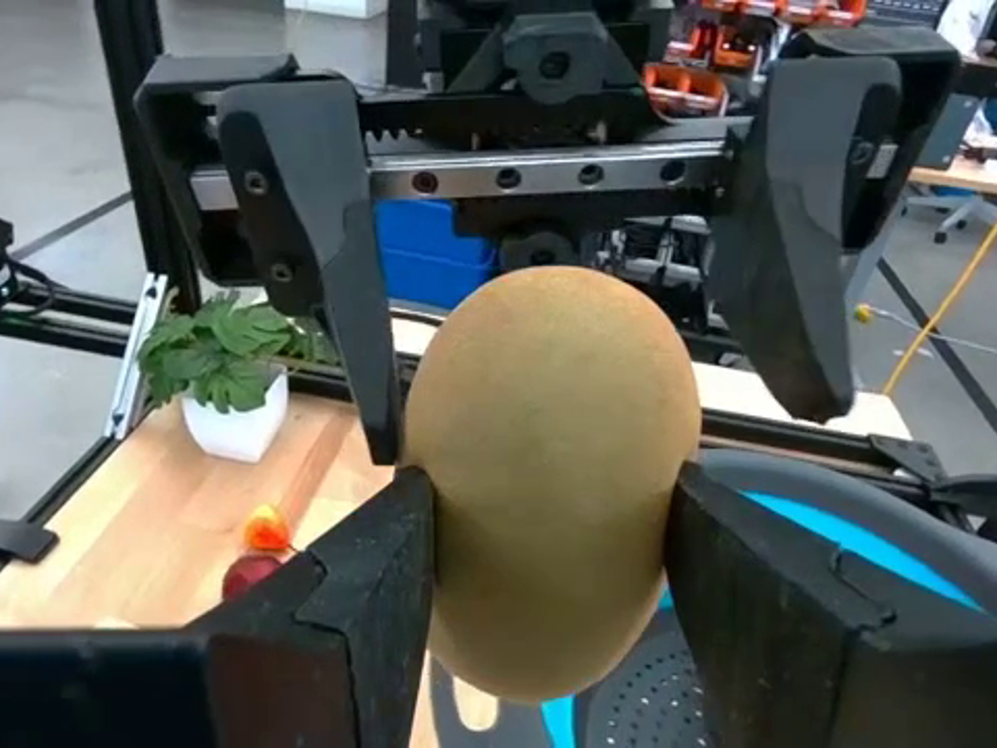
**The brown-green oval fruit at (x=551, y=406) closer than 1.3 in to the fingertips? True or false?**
True.

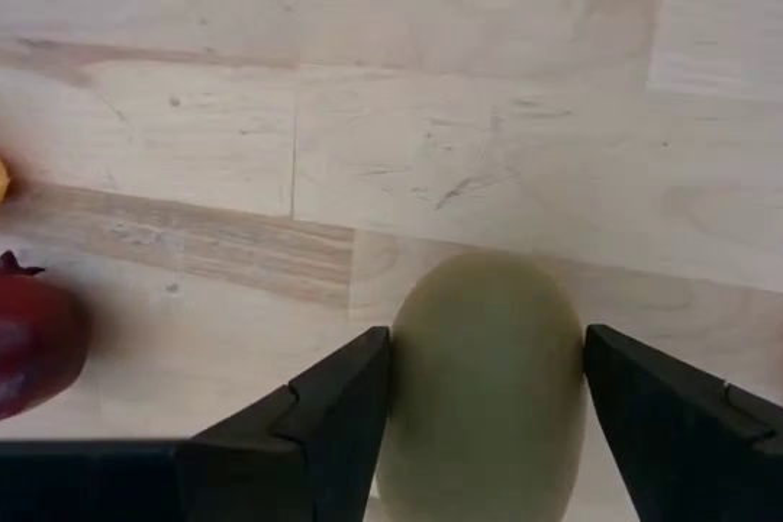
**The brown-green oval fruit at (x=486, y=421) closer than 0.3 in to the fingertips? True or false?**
False.

